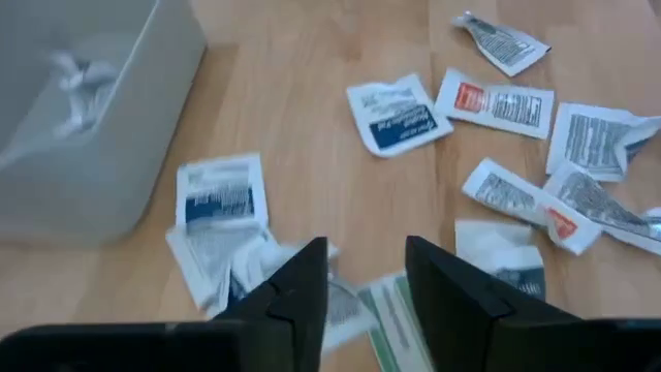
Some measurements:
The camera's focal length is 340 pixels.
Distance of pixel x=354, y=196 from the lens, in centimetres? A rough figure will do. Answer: 18 centimetres
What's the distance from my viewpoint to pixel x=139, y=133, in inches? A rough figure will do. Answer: 7 inches
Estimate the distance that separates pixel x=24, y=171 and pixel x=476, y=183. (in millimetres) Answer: 199 millimetres
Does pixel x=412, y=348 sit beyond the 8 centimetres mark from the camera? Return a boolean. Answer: True
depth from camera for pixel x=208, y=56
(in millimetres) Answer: 253 millimetres
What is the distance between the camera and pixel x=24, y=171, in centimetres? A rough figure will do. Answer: 13 centimetres
